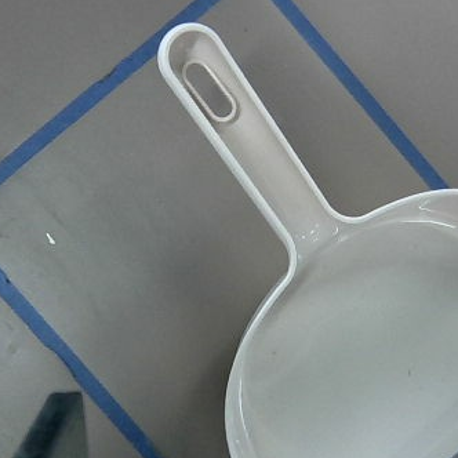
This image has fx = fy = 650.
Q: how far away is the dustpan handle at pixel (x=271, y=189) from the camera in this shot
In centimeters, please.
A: That's 33.3 centimeters.
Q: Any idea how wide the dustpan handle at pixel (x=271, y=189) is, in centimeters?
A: That'd be about 3.2 centimeters.
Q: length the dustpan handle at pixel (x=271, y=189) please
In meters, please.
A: It's about 0.135 meters long.
